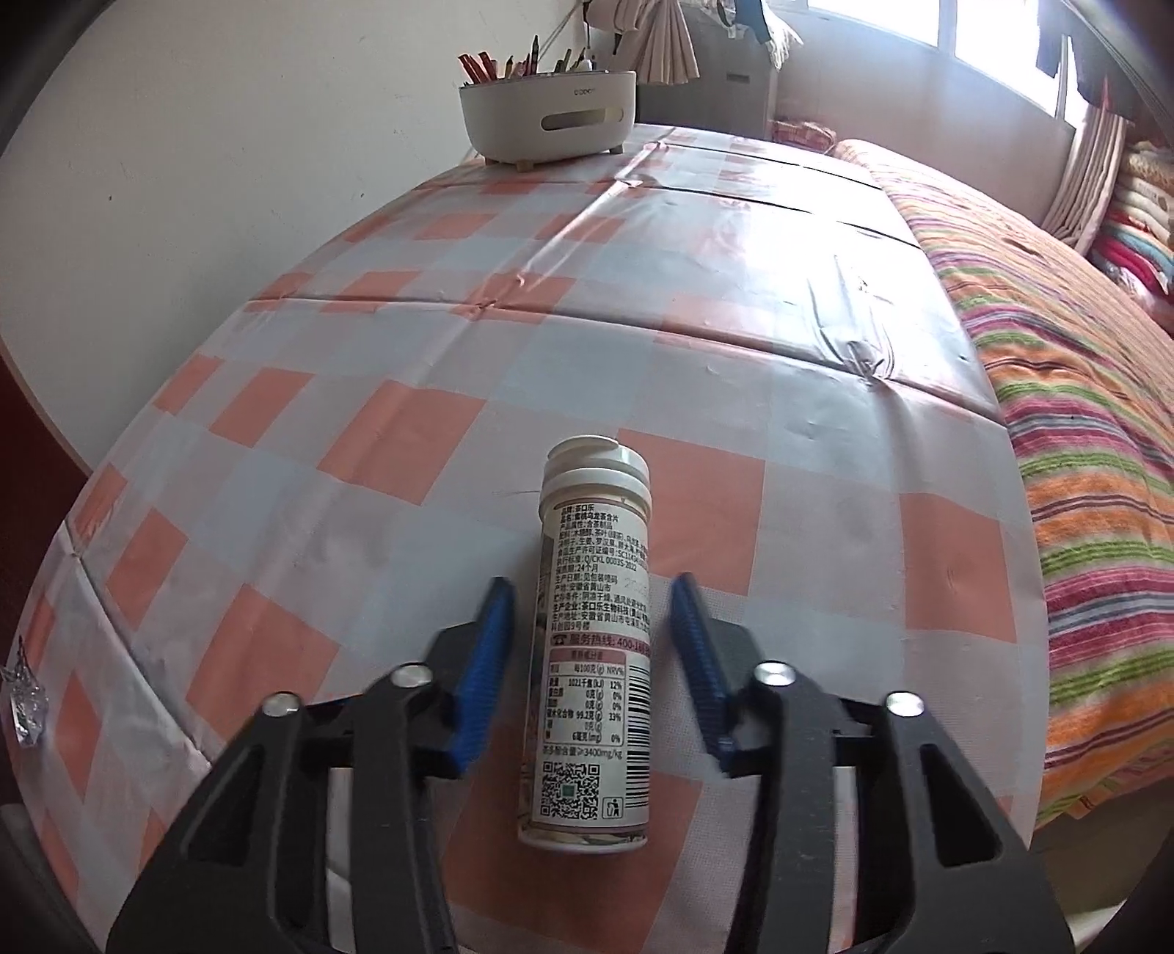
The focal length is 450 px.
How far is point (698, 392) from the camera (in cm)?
18.0
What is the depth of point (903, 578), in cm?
12.4
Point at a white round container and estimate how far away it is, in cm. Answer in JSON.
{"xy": [547, 117], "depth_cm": 37.5}
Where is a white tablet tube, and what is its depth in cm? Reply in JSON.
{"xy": [593, 653], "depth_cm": 9.2}
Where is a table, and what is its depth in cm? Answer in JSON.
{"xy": [367, 352], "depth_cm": 21.4}
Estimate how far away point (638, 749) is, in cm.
8.3
